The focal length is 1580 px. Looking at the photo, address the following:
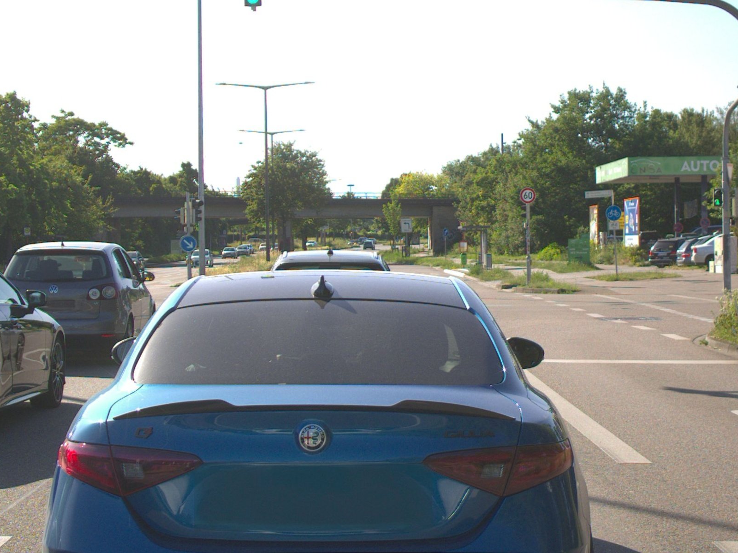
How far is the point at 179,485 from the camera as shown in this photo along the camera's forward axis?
4743mm

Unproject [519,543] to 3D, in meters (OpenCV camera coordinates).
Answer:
(0.45, 0.79, 4.70)

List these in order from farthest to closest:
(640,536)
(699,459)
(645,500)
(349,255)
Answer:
(349,255)
(699,459)
(645,500)
(640,536)

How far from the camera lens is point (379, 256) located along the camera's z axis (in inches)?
650

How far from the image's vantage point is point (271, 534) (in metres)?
4.67

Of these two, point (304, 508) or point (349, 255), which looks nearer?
point (304, 508)

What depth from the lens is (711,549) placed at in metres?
8.06

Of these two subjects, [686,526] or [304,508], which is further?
[686,526]

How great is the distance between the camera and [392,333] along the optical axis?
526cm

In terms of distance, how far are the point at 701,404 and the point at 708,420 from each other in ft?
4.50

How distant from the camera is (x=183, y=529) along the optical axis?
4697 millimetres

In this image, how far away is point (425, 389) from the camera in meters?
4.86

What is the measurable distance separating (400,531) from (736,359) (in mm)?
17573

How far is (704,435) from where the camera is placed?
13.1 meters

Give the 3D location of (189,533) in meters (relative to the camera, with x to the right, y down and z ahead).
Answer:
(-0.53, 0.76, 4.70)

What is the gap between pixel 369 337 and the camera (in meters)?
5.09

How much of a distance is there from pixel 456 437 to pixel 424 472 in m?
0.14

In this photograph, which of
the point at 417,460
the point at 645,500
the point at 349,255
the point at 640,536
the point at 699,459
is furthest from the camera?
the point at 349,255

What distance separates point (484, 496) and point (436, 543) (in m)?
0.20

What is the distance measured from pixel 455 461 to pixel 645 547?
146 inches

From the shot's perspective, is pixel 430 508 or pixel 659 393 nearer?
pixel 430 508

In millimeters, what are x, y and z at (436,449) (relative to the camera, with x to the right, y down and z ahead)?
(201, 507, 4678)

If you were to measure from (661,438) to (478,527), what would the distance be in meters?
8.48
